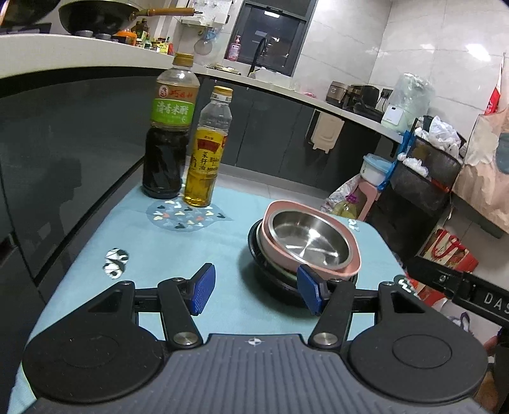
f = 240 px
[INFO] gripper opening for the oil bottle @ x=211, y=135: 5.3 cm.
[INFO] more remote of the steel bowl @ x=306, y=236 and the pink plate: The steel bowl.
[INFO] the oil bottle @ x=211, y=135 depth: 37.1 cm.
